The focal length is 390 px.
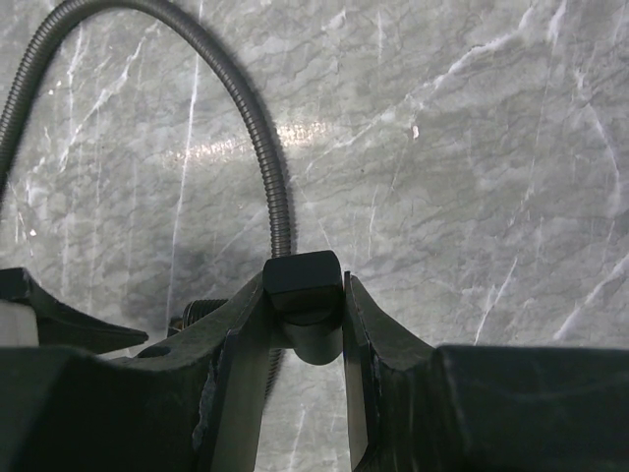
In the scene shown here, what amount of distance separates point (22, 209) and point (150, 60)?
18.2 centimetres

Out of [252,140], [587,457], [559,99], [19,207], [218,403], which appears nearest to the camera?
[587,457]

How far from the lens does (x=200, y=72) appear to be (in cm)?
26.5

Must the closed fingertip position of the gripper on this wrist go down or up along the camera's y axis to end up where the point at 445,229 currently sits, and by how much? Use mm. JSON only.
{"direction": "up", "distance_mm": 21}

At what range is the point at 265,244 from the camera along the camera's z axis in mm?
279

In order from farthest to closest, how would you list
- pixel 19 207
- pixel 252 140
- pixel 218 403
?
pixel 19 207, pixel 252 140, pixel 218 403

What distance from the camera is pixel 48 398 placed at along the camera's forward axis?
3.1 cm

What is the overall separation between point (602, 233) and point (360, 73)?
0.173 meters

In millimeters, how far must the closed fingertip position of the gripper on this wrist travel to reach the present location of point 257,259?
140

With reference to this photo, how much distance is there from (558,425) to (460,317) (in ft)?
0.787

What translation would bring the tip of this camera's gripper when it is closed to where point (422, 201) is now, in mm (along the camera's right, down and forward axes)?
(69, -39, 96)

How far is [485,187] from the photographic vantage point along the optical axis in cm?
23.4

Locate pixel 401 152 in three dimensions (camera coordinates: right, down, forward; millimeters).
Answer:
(50, -51, 243)

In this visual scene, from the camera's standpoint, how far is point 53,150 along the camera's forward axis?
310mm

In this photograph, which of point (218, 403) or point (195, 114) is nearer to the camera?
point (218, 403)

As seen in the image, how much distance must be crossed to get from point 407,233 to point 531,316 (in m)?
0.094

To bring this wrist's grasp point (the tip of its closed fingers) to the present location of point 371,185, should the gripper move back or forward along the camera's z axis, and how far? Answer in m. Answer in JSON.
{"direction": "forward", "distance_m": 0.102}

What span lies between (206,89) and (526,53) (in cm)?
20.1

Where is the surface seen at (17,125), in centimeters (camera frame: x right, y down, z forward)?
(-24.9, -8.8, 31.1)

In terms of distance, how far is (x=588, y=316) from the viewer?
0.769 ft

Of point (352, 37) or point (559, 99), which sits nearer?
point (559, 99)

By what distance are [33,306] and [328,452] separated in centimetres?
23.0

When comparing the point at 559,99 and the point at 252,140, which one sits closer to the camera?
the point at 559,99

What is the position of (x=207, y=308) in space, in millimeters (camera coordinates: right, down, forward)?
(-44, 29, 150)

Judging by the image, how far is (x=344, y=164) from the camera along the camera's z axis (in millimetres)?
253

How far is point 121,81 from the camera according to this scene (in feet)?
0.925

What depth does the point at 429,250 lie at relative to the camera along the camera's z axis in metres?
0.251
